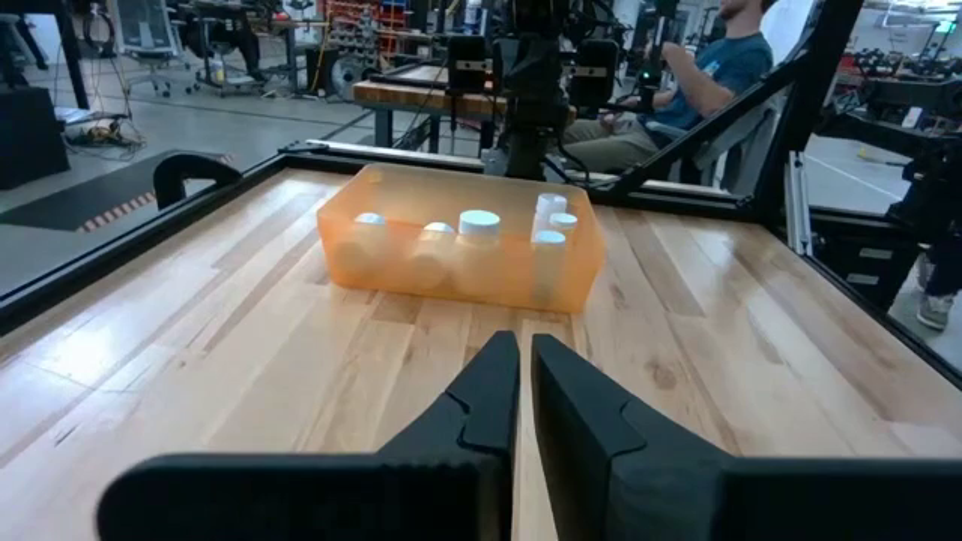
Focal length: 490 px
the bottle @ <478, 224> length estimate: 76 mm
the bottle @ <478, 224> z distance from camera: 419 mm
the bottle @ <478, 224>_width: 37 mm
